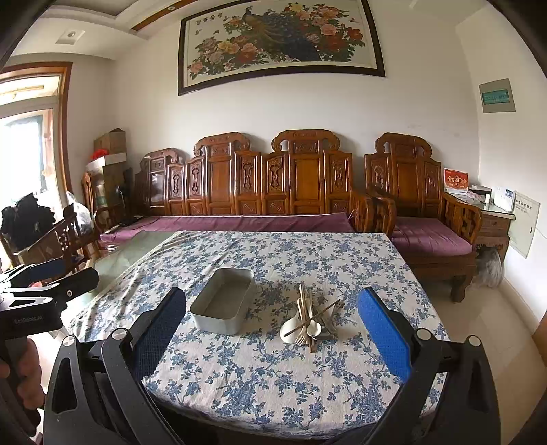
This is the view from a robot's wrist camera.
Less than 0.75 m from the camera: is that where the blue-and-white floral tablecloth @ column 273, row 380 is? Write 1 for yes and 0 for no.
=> 1
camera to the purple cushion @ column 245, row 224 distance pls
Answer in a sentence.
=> Measured from the camera, the purple cushion @ column 245, row 224 is 1.44 m away.
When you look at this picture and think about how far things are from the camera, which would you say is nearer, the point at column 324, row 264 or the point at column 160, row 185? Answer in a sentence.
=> Comparing the point at column 324, row 264 with the point at column 160, row 185, the nearer to the camera is the point at column 324, row 264.
